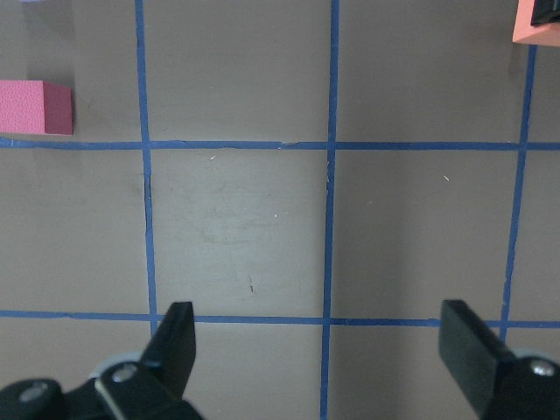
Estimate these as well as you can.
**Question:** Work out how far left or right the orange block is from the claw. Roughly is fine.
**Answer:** Right by 9 in

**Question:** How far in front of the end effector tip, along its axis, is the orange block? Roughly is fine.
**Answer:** Approx. 12 in

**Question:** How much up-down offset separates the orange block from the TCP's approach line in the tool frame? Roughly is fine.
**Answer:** Up by 6 in

